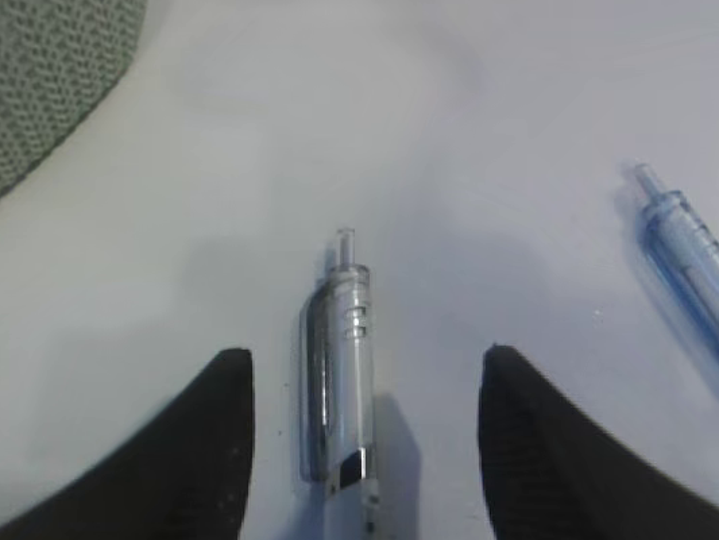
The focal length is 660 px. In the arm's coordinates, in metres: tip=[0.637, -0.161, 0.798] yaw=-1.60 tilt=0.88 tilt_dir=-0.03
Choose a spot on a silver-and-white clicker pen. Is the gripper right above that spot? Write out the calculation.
Silver-and-white clicker pen: pixel (337, 444)
Going straight down, the gripper lands at: (365, 425)
Error right in the picture ≈ -0.006 m
Error up in the picture ≈ -0.003 m
Picture right, in the arm's axes = (cos(yaw), sin(yaw)) = (cos(-1.60), sin(-1.60)) = (-0.029, -1.000)
Picture up, in the arm's axes = (-sin(yaw), cos(yaw)) = (1.000, -0.029)
Move = error right · picture right + error up · picture up = -0.006 · (-0.029, -1.000) + (-0.003) · (1.000, -0.029) = (-0.003, 0.006) m
Target = tip + move = (0.637, -0.161) + (-0.003, 0.006) = (0.634, -0.155) m
Length of the move = √((-0.003)² + 0.006²) = 0.007 m
Lined up (within 0.02 m)? 0.007 < 0.02, so yes
